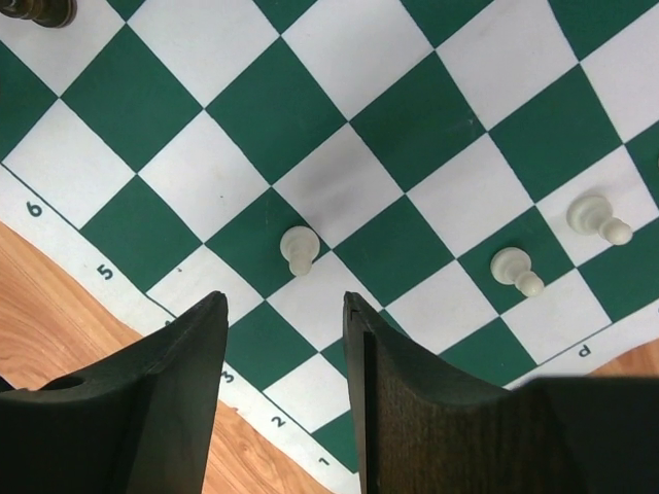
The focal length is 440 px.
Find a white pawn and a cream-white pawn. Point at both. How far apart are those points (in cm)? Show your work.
White pawn: pixel (510, 262), depth ≈ 17.9 cm
Cream-white pawn: pixel (301, 244), depth ≈ 17.5 cm
Offset in the image plane ≈ 8.5 cm
Depth offset = 17.9 - 17.5 = 0.4 cm
Distance = √(offset in the image plane² + depth offset²) = √(8.5² + 0.4²) = 8.5 cm
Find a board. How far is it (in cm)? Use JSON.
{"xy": [404, 124], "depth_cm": 16.1}
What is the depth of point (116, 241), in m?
0.18
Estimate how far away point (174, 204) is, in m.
0.17
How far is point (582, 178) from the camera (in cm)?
17.0
